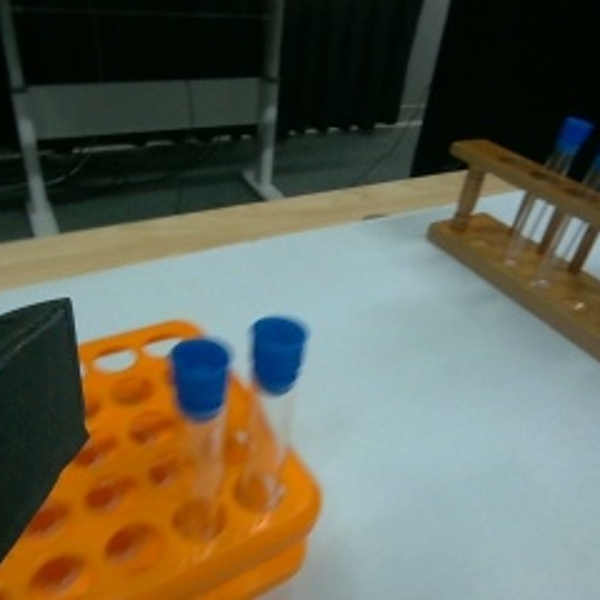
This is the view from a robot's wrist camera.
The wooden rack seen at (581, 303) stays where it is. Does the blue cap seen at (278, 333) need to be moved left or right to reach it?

right

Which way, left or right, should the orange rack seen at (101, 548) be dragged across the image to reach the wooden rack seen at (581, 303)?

right

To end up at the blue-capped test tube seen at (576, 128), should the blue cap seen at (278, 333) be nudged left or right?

right

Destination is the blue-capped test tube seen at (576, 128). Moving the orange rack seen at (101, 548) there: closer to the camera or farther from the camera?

farther

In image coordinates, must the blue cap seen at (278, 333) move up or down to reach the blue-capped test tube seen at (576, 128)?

up

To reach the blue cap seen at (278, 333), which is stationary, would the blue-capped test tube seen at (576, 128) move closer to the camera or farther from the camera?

closer

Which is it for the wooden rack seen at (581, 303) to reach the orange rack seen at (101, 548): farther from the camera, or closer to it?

closer

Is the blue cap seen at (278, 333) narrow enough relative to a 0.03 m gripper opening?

yes

